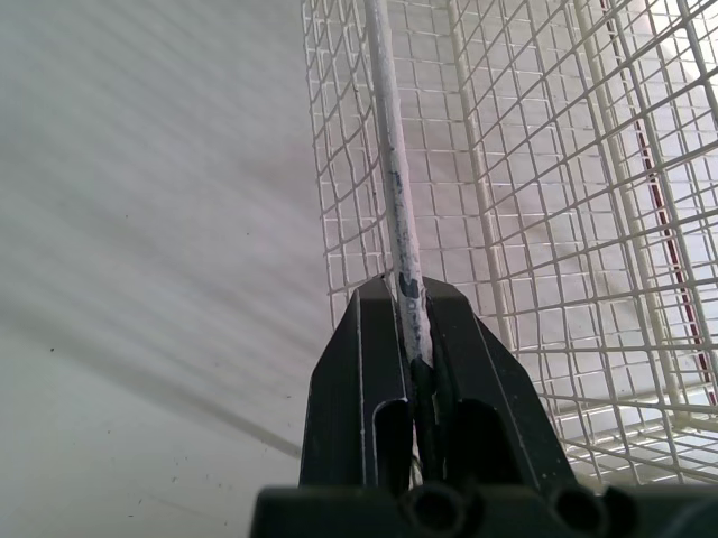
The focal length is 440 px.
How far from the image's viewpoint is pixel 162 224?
0.165m

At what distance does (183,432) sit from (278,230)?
0.083m

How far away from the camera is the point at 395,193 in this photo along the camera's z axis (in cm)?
7.3

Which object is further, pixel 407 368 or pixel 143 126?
pixel 143 126

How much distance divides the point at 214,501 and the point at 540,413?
134 millimetres

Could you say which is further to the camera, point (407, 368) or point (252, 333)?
point (252, 333)

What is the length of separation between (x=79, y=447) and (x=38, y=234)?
7.6 cm

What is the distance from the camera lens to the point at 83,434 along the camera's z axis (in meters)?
0.146

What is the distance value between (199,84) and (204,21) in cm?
2.9

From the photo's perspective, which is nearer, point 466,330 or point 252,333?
point 466,330

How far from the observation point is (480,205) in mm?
199

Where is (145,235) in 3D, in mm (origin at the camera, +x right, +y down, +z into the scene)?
(-81, -11, 163)

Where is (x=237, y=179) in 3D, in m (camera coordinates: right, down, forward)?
(-0.049, -0.035, 0.175)

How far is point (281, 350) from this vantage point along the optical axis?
16.7 cm

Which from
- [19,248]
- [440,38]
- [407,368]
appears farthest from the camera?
[440,38]

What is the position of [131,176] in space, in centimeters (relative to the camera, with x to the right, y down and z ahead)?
(-8.7, -3.4, 16.5)

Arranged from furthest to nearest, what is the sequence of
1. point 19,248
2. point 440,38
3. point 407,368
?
point 440,38 → point 19,248 → point 407,368

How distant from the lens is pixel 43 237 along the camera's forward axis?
0.154 meters

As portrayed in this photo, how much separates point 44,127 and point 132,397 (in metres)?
0.106

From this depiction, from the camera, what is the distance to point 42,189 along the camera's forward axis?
15.7 cm

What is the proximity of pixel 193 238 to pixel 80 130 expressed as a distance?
5.9 cm

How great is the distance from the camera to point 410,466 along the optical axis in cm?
6.4

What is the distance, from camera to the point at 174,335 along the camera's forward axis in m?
0.159
